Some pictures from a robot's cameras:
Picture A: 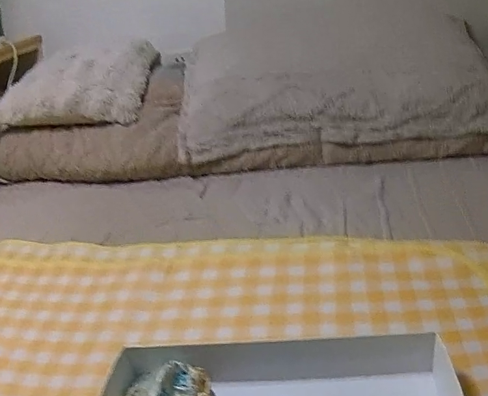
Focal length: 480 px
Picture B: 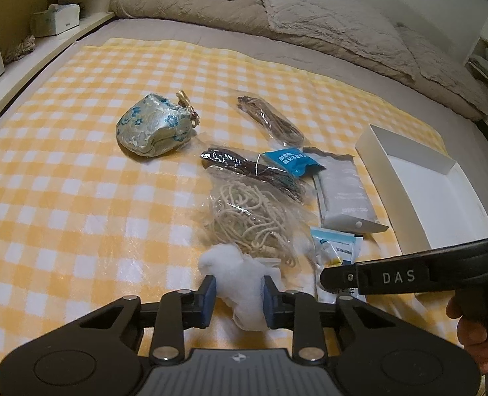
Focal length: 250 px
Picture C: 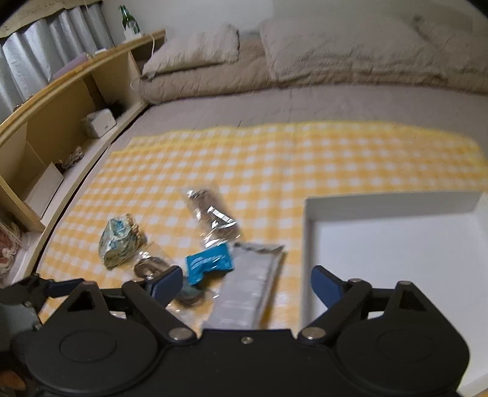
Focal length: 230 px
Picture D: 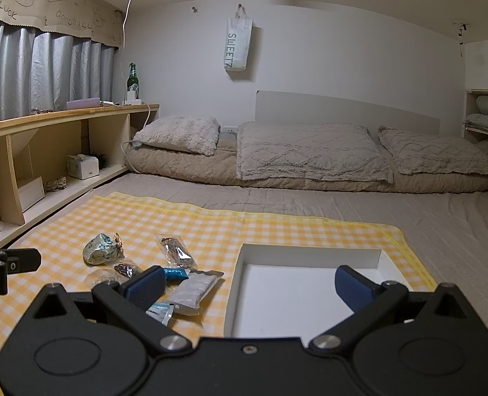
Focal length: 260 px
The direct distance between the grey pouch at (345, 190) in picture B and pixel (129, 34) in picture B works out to 621 mm.
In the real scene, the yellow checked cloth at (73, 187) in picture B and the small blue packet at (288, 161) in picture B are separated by 242 mm, point to point.
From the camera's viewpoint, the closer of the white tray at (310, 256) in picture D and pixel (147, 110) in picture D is the white tray at (310, 256) in picture D.
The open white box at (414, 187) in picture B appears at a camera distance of 366 mm.
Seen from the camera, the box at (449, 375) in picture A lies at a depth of 374 mm.
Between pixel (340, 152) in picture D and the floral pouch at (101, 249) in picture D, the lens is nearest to the floral pouch at (101, 249) in picture D.
